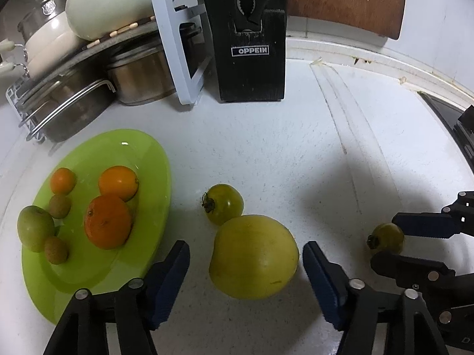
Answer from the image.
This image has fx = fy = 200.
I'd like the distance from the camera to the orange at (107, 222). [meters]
approximately 0.118 meters
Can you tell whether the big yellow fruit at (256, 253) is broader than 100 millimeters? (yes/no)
no
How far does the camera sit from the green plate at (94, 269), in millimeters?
approximately 126 millimeters
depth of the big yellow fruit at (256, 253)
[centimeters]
approximately 9.2 centimeters
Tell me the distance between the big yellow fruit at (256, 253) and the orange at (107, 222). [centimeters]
approximately 10.5 centimeters
